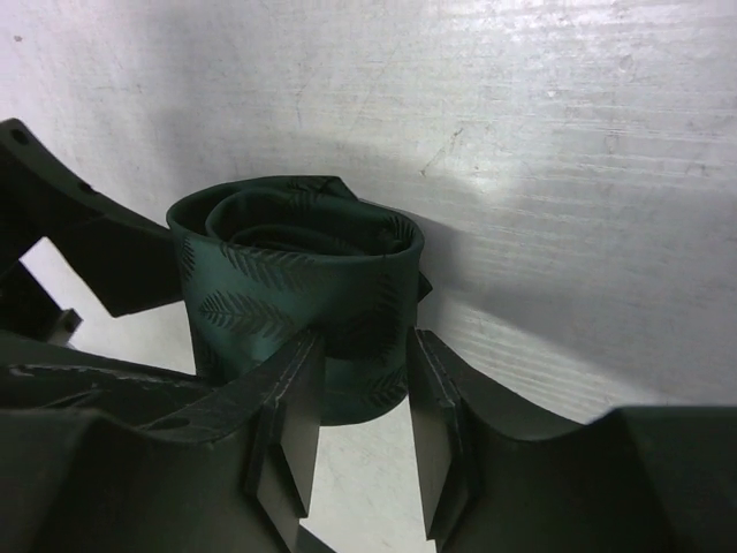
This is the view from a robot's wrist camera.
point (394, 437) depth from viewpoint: 0.22 metres
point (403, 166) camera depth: 0.15 metres
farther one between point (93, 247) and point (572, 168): point (93, 247)
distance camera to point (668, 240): 0.11 metres
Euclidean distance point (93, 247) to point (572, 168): 0.20 metres
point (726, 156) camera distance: 0.10 metres
